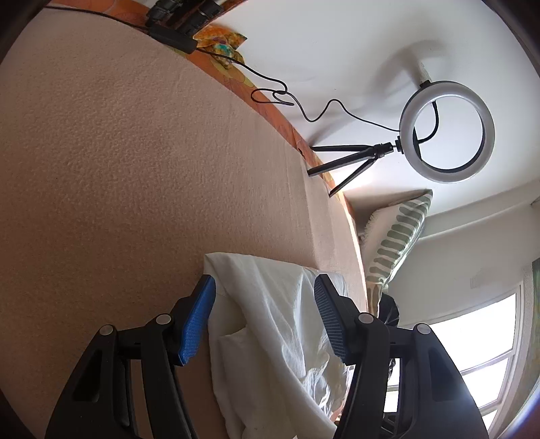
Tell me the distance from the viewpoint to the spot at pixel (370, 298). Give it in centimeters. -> It's about 76.1 centimeters away.
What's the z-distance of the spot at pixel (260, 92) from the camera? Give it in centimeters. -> Around 31.9 centimeters.
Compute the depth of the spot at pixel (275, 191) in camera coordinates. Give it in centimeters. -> The spot at pixel (275, 191) sits about 26.3 centimeters away.
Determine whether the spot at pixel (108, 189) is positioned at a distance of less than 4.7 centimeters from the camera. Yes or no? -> No.
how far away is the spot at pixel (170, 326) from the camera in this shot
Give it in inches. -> Maybe 2.7 inches.
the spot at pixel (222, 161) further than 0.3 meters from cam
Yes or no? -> No.
